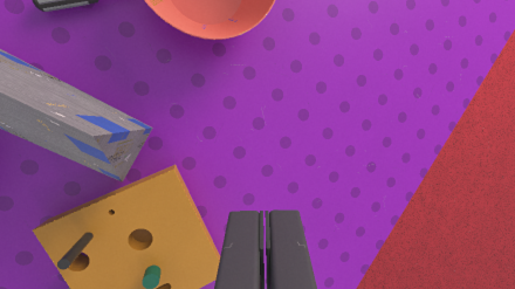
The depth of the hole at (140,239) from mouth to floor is 2.1 cm.
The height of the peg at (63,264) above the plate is 5.5 cm.
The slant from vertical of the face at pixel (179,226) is 90 degrees.
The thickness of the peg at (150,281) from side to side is 1.6 cm.
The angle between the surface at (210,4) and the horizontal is 0 degrees.
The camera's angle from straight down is 15 degrees.
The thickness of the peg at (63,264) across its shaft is 0.9 cm.
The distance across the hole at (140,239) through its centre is 2.3 cm.
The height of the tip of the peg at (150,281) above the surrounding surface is 1.8 cm.
